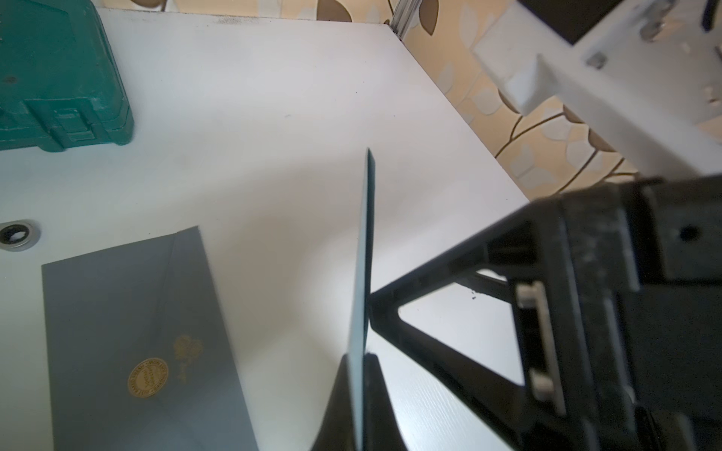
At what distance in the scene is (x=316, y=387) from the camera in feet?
0.756

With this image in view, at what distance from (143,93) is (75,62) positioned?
0.073 meters

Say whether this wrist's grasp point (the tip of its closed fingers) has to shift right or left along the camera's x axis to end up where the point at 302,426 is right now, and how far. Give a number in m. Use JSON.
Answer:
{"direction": "left", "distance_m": 0.050}

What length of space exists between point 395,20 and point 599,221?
0.752 metres

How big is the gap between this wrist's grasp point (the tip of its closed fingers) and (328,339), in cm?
16.9

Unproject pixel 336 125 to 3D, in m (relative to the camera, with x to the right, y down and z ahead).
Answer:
(-0.036, -0.145, 0.392)

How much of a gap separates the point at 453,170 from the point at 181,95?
416 mm

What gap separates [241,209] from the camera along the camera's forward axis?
27.8 centimetres

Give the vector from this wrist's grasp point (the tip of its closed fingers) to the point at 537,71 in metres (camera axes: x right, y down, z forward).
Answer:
(0.073, -0.109, 0.008)

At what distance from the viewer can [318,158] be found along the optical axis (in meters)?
0.349

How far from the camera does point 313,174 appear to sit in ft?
1.092

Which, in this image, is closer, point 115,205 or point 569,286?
point 569,286

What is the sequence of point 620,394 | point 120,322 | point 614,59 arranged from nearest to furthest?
1. point 620,394
2. point 614,59
3. point 120,322

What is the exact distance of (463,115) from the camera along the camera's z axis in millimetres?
616

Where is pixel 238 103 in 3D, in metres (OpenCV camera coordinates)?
(-0.166, -0.155, 0.343)

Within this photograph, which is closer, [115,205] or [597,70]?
[597,70]

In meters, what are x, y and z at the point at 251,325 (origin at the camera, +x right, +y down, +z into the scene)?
(-0.101, 0.087, 0.233)

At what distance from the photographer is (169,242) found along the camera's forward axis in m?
0.240

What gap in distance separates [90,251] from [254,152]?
0.581ft

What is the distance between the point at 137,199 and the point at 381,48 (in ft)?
1.738

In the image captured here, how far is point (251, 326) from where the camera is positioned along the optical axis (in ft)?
0.765

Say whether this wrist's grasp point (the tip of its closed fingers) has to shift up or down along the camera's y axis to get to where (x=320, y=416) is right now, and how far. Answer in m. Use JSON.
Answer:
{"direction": "down", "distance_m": 0.108}

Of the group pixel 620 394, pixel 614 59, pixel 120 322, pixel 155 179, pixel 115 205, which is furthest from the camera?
pixel 155 179

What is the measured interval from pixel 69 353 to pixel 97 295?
4.0cm

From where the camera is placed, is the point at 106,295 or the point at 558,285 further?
the point at 106,295

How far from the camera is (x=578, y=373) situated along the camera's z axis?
6.7 cm

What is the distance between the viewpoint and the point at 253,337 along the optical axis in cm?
23.0
